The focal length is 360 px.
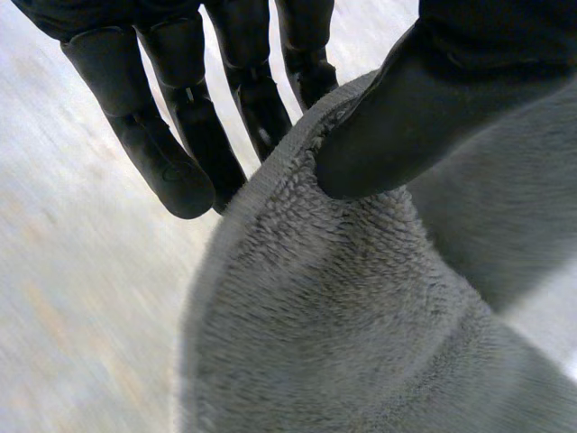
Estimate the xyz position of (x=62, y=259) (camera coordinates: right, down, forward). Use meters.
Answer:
(-0.343, 0.060, 0.531)

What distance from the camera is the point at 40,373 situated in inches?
19.78

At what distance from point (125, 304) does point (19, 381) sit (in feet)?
0.564

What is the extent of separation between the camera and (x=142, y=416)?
0.502 m

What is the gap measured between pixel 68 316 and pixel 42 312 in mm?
37

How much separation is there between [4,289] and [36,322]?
2.72 inches

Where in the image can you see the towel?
[361, 316]

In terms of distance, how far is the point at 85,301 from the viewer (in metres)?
0.527

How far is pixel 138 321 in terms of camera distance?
0.530 meters

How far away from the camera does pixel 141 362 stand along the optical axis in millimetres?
520

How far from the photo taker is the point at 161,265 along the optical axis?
0.544 metres

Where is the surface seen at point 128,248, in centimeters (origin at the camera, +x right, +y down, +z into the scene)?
(-24.7, 4.5, 54.3)

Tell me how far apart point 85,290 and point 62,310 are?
0.042 meters

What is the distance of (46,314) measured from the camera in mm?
518

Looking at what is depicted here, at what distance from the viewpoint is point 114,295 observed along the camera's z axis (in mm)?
532
